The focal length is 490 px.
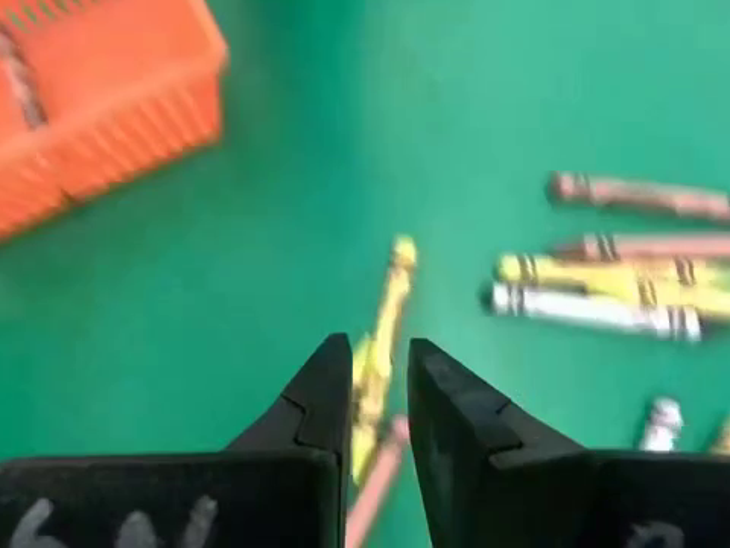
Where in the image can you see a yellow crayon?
(377, 366)

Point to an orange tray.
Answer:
[23,124]

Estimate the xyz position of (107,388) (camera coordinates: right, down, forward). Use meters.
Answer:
(-0.103, 0.046, 0.190)

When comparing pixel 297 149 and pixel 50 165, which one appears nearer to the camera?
pixel 50 165

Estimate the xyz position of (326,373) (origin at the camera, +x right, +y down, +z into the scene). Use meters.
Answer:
(-0.007, 0.017, 0.083)

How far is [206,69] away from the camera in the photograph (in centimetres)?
16.6

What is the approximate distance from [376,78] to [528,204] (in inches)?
3.48

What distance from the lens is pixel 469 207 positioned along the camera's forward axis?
21.0cm

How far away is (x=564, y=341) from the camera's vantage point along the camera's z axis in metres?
0.196

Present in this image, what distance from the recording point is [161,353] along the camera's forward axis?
0.637 feet

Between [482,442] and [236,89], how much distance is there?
0.678ft

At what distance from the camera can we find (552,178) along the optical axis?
0.699ft

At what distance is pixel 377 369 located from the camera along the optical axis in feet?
0.616

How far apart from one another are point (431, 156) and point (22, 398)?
19.7 cm

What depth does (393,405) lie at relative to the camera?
189 millimetres

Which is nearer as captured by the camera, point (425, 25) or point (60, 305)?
point (60, 305)

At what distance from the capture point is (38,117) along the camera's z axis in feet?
0.688

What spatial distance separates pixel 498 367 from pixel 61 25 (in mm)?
257
